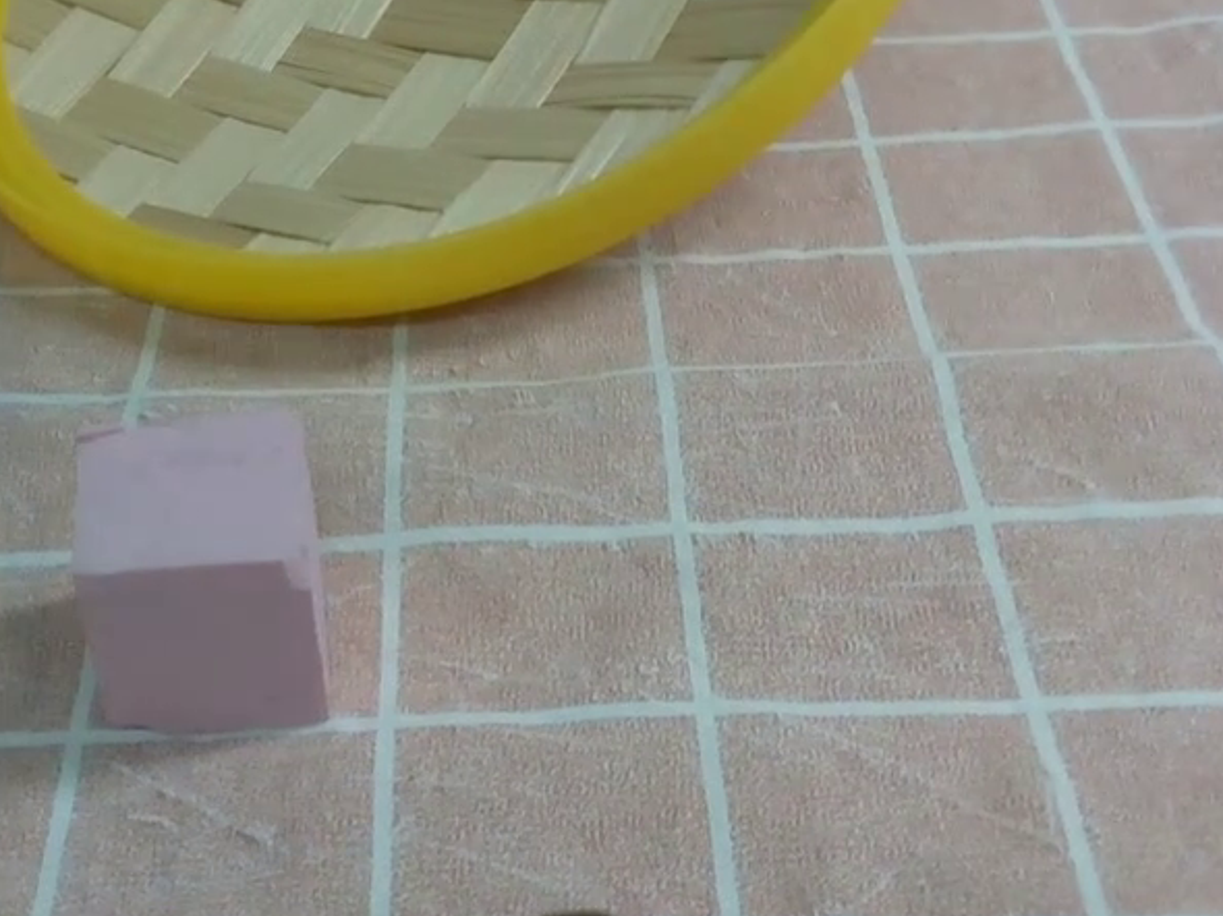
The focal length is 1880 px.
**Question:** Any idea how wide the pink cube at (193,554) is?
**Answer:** About 3.5 cm.

